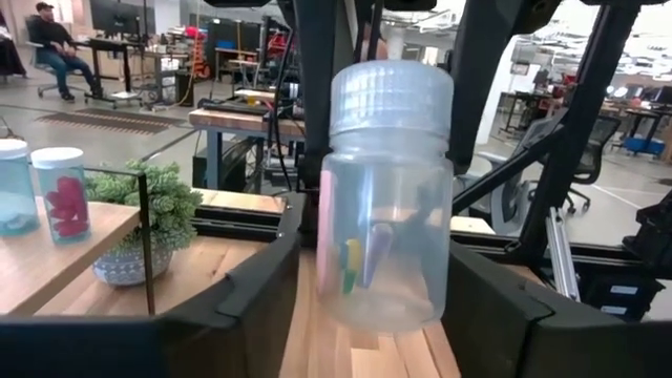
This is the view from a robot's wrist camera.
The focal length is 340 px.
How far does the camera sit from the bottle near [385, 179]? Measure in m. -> 0.081 m.
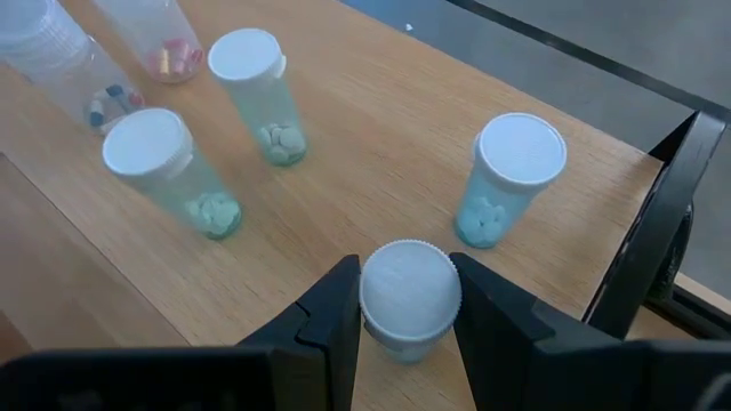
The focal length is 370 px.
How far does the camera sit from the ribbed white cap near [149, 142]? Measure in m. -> 0.119 m.
